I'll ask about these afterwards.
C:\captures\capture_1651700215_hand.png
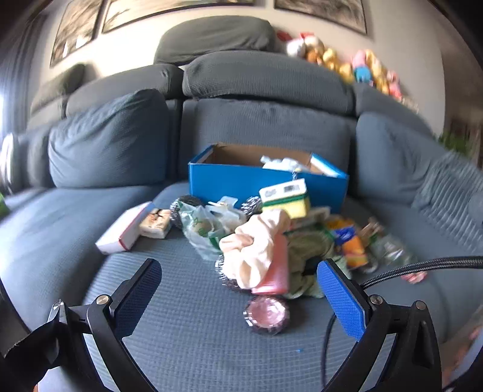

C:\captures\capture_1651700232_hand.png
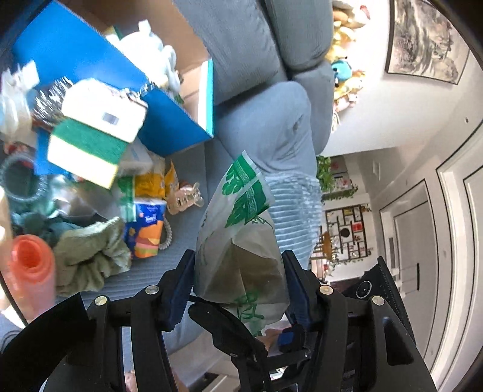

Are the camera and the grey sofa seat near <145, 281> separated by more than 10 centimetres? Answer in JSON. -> {"answer": true}
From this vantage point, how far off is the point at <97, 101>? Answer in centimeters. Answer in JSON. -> {"answer_cm": 9.2}
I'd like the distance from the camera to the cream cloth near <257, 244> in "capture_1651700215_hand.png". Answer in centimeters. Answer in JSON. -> {"answer_cm": 19.3}
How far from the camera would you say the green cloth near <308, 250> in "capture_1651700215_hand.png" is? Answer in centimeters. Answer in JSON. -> {"answer_cm": 23.6}
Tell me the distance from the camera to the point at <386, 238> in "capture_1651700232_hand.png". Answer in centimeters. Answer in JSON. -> {"answer_cm": 295.9}
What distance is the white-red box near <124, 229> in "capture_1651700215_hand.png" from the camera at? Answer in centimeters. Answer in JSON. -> {"answer_cm": 29.9}
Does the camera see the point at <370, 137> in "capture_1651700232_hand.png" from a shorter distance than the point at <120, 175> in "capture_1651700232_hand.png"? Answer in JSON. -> {"answer": false}
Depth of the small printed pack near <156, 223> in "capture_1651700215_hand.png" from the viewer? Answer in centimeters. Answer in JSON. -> {"answer_cm": 33.7}
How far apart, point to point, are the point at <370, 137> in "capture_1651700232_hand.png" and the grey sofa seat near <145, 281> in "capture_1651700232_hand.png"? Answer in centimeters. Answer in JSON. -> {"answer_cm": 176.9}
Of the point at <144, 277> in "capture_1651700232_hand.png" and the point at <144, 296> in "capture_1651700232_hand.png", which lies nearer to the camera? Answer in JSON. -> {"answer": "point at <144, 296> in \"capture_1651700232_hand.png\""}
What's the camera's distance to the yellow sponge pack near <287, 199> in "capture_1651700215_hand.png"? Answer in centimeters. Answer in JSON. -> {"answer_cm": 27.4}
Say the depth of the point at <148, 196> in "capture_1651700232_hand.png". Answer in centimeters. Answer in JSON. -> {"answer_cm": 21.2}
